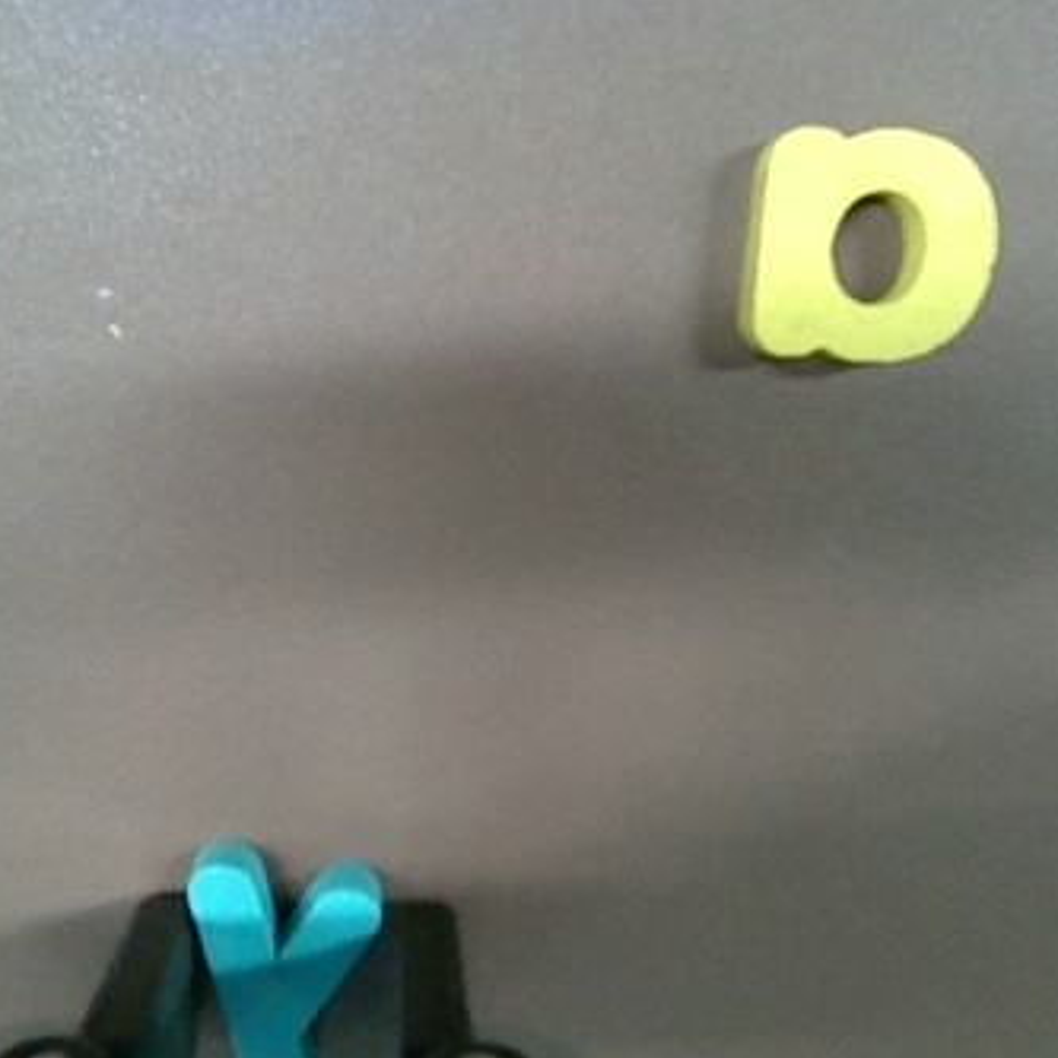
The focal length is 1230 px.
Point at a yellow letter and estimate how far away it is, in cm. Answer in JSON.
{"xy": [818, 169], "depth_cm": 12.9}
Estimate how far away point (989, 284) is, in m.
0.138
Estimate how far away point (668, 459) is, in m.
0.143
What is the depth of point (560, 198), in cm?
13.8
